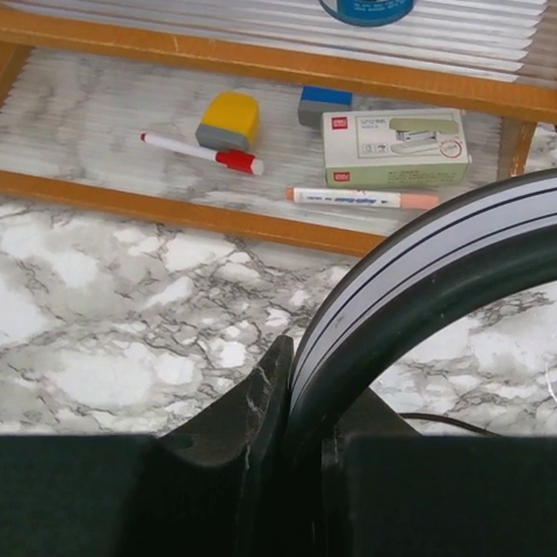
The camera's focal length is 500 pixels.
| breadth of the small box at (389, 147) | 6.1 centimetres |
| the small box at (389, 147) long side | 11.1 centimetres |
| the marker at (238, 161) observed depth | 41.9 centimetres |
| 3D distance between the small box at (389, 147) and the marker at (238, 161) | 12.6 centimetres |
